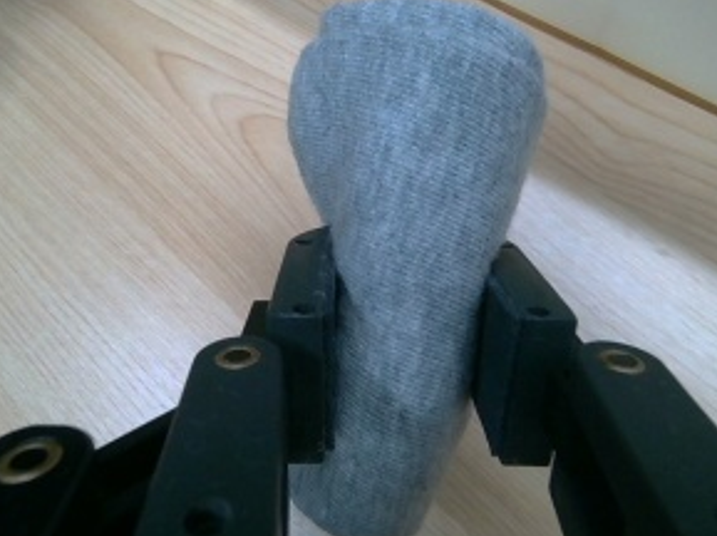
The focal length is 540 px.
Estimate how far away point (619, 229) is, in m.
0.142
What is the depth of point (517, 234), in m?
0.146
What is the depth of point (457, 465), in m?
0.130
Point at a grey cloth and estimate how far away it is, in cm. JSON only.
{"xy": [418, 93], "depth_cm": 8.0}
